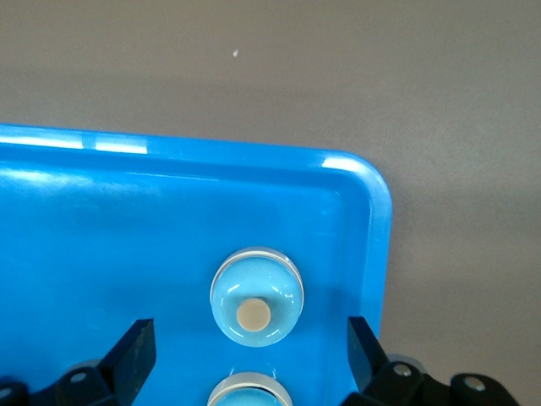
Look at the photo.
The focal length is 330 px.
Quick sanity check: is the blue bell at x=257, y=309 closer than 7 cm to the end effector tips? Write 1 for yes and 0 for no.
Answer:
1
